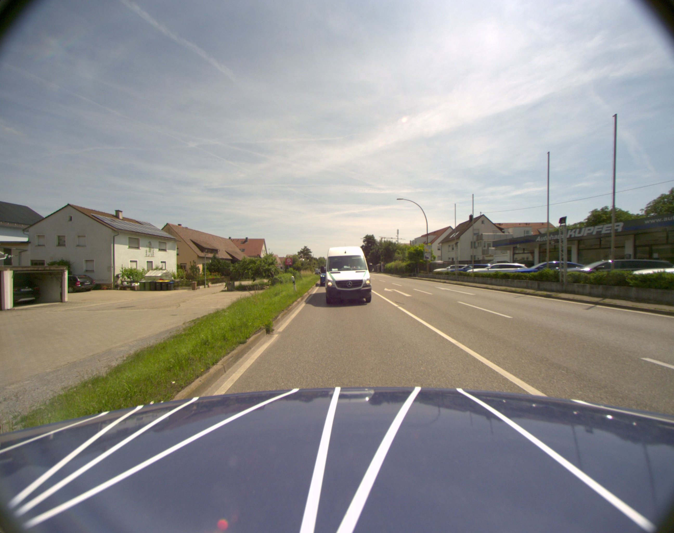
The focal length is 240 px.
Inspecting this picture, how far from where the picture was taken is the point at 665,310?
712 centimetres

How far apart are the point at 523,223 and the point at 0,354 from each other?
3731 inches

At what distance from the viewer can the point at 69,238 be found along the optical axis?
25854 millimetres

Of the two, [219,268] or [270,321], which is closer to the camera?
[270,321]

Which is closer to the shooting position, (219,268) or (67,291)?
(67,291)

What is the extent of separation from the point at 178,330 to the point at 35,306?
15130 millimetres

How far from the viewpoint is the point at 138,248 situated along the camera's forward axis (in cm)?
2964

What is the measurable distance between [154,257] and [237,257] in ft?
80.5

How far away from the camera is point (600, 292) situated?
922cm

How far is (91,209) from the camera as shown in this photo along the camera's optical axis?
27840 millimetres

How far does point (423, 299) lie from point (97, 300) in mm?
24371

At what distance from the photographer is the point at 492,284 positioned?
15939mm

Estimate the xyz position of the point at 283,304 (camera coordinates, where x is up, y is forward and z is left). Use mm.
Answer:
(-1419, 9525, 2203)

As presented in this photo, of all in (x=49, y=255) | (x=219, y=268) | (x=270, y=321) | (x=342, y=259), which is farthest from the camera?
(x=219, y=268)

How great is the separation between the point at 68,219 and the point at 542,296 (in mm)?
41936

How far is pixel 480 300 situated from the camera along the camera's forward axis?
35.0 feet

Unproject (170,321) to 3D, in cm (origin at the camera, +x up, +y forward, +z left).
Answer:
(-223, 1011, 715)

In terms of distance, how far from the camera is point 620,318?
6.73 m

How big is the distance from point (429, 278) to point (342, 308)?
62.7 ft

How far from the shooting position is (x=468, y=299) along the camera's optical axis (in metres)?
10.9

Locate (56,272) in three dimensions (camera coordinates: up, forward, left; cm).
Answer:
(-23, 1587, 1892)

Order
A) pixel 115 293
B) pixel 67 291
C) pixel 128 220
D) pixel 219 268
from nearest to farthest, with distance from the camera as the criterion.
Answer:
pixel 67 291 < pixel 115 293 < pixel 128 220 < pixel 219 268

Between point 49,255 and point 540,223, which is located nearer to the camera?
point 49,255
